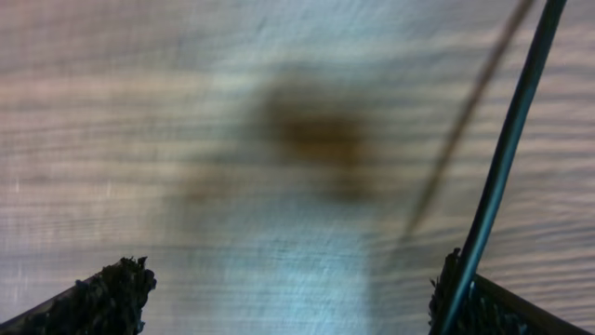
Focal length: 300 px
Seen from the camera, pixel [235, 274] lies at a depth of 0.129m.
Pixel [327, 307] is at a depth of 0.130m.
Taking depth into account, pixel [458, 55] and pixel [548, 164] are 0.053m apart.
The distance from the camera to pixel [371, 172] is 0.116m.
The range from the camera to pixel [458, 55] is 0.105m.
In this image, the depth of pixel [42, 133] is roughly 0.122m.
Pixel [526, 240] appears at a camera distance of 0.117m.
